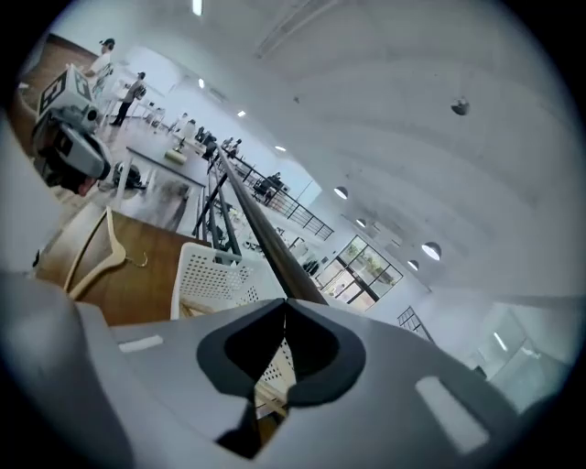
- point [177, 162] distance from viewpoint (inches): 42.8
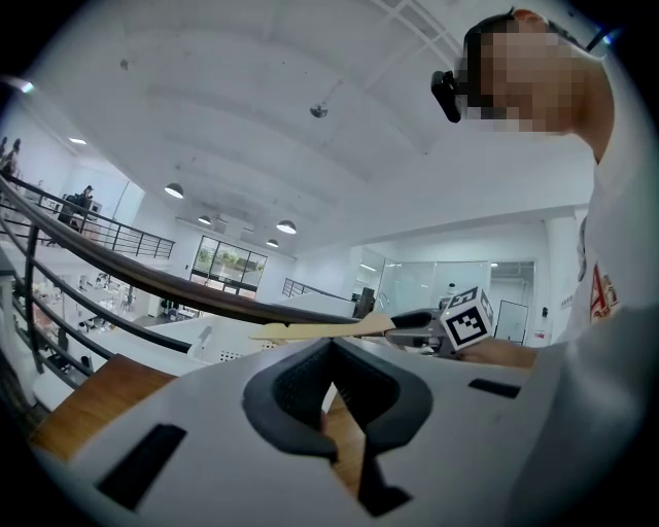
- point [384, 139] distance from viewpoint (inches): 85.0
